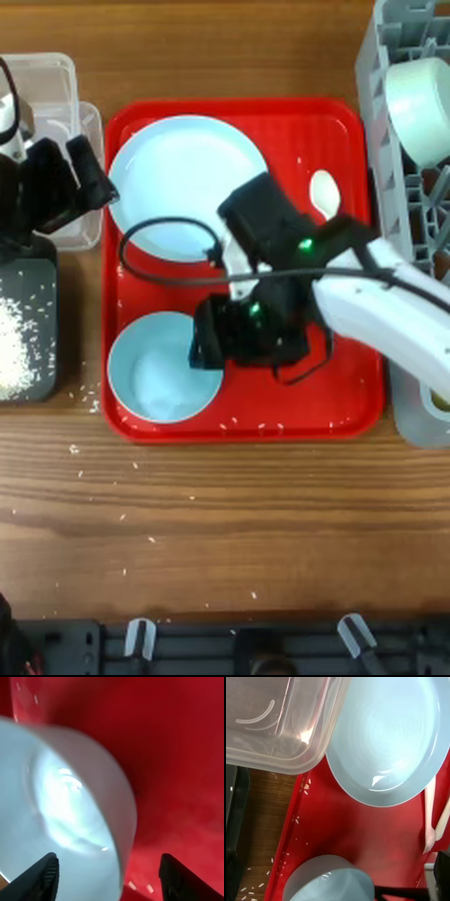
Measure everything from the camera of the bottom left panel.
<question>Side of the small pale blue bowl at [36, 795] with respect to the end effector: left or right?</question>
<answer>left</answer>
<question>How far to go forward till I'm level with the small pale blue bowl at [36, 795]?</question>
<answer>approximately 0.065m</answer>
